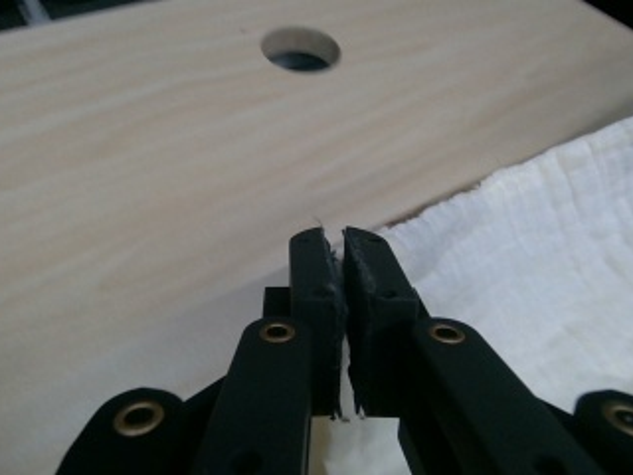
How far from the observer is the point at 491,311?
17.8 cm

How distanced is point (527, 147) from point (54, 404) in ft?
0.832

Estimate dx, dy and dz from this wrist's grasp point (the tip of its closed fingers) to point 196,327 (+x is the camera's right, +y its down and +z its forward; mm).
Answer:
(-50, 27, 45)

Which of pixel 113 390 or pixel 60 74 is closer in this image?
pixel 113 390

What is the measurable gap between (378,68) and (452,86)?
0.046 meters

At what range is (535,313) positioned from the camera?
0.181 meters

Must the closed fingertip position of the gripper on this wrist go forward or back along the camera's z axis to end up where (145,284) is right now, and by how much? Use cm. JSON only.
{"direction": "forward", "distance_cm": 5.1}

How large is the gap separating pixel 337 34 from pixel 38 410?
0.259 metres

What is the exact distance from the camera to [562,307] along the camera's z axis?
186mm

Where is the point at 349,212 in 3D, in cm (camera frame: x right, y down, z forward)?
(1.5, -1.1, 19.9)

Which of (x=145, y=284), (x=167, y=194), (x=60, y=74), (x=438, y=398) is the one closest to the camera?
(x=438, y=398)

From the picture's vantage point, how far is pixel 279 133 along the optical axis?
221 mm

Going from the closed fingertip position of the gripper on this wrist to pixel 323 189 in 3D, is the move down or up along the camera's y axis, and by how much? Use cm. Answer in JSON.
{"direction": "up", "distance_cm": 2.9}

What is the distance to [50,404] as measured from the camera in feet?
0.445

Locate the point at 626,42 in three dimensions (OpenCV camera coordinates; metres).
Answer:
(0.229, -0.145, 0.327)

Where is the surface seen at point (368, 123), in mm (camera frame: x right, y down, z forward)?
(28, -62, 235)

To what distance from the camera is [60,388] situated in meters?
0.139

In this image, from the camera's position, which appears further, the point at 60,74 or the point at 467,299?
the point at 60,74

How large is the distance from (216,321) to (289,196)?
6.8cm

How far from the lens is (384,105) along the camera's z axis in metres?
0.245

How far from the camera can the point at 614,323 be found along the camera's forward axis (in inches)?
7.33

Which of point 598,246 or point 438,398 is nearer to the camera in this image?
point 438,398

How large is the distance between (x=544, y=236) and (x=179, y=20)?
24.0 centimetres

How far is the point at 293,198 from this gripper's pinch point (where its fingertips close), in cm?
9.0

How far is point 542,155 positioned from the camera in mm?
223

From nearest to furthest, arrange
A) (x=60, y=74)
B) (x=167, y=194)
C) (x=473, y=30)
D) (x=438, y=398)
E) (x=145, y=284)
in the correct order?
(x=438, y=398) → (x=145, y=284) → (x=167, y=194) → (x=60, y=74) → (x=473, y=30)

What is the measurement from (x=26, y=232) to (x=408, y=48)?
0.243 meters
